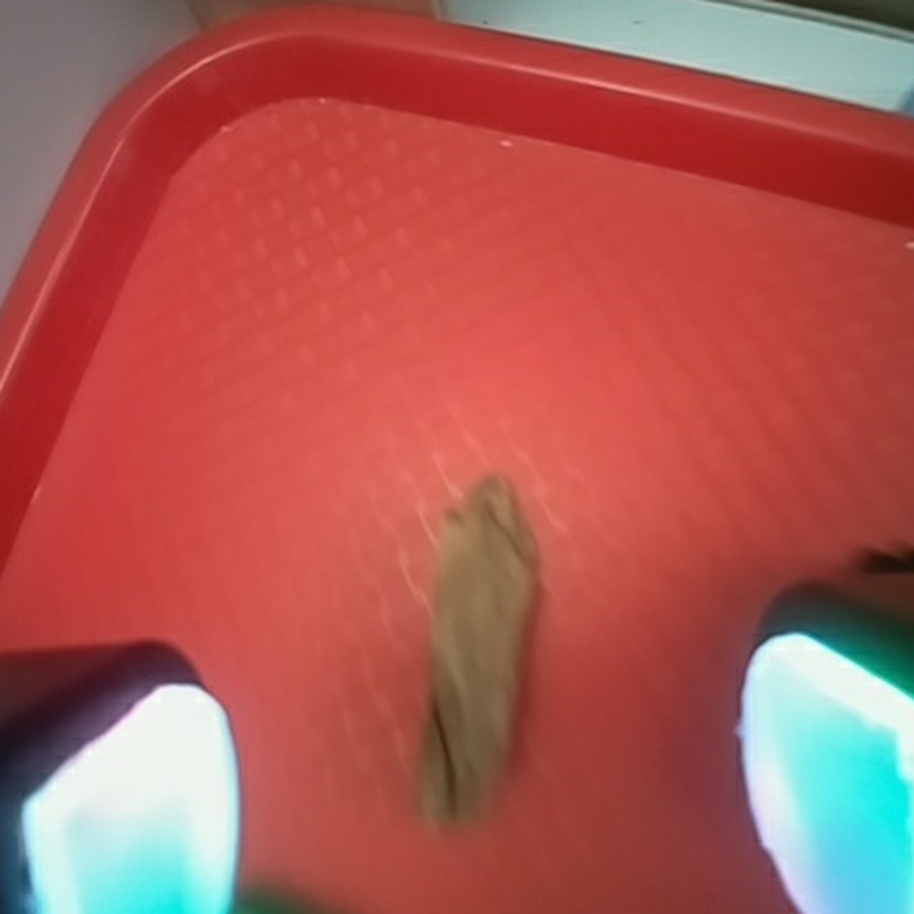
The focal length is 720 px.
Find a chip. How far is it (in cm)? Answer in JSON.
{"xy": [484, 645], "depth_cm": 13.6}
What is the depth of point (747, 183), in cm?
16.7
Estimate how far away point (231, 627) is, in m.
0.157
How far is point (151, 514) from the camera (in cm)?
16.5
